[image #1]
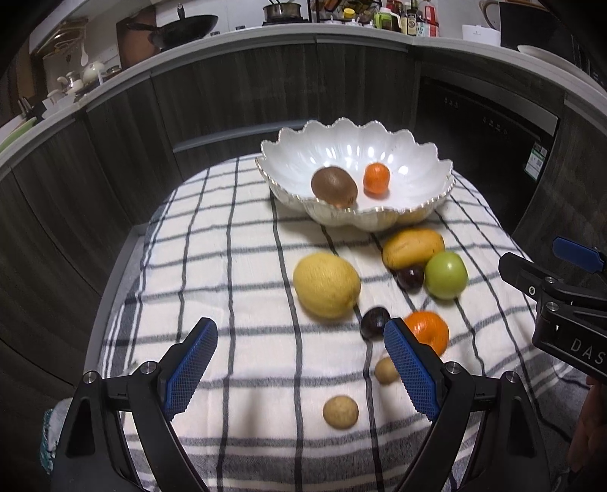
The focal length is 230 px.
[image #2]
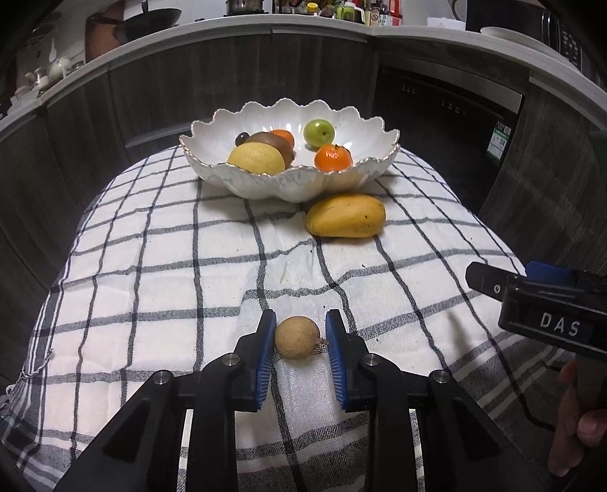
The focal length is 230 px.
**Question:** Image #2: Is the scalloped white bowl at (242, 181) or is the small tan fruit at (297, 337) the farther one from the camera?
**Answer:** scalloped white bowl

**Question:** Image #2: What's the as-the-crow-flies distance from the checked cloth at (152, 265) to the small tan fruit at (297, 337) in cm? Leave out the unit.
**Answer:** 16.4

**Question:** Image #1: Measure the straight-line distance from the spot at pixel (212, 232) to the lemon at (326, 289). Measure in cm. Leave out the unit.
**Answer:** 19.6

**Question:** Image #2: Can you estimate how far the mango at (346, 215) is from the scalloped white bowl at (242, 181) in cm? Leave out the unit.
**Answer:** 9.6

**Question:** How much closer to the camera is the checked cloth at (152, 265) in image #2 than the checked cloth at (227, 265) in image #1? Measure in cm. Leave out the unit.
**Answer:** 7.3

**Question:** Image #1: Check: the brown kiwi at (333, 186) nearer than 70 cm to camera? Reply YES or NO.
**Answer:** YES

